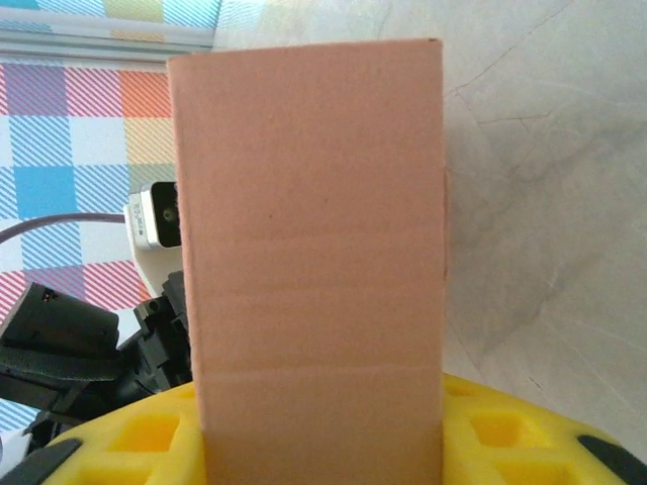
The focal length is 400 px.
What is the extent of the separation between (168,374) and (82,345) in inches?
3.00

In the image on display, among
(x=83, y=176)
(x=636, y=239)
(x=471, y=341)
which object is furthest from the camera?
(x=83, y=176)

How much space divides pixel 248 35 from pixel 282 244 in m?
0.448

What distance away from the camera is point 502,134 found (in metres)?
0.127

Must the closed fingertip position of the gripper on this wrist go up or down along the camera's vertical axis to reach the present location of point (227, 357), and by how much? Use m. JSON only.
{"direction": "up", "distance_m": 0.017}

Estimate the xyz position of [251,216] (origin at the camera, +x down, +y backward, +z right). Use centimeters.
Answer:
(-0.4, -6.2, -1.1)

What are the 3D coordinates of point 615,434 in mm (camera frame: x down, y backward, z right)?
(50, -102, 77)

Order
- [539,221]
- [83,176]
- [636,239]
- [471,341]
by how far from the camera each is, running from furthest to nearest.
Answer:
[83,176], [471,341], [539,221], [636,239]

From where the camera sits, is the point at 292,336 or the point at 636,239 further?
the point at 636,239

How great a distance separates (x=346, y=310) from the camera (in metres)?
0.063

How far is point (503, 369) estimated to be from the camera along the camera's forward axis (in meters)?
0.136

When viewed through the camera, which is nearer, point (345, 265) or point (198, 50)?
point (345, 265)

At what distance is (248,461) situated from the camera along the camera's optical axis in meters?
0.067

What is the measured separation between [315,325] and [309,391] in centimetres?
1.1

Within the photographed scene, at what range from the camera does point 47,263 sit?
671 millimetres

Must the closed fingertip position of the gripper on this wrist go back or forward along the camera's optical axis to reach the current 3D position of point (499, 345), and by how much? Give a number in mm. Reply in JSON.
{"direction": "forward", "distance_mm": 43}

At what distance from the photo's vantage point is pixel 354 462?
6.7 cm

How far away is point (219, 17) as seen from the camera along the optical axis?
0.594 m

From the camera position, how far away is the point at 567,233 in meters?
0.109

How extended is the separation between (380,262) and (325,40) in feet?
0.746

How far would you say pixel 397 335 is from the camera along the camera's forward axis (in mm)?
64

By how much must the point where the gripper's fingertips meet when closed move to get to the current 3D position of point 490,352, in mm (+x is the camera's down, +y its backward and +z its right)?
(3, -48, 60)

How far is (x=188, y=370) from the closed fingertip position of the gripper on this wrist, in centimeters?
15.0

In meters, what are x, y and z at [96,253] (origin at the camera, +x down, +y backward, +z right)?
(0.016, -0.699, -0.394)

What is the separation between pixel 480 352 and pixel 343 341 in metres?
0.102

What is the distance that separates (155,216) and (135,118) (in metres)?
0.584

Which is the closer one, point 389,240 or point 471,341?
point 389,240
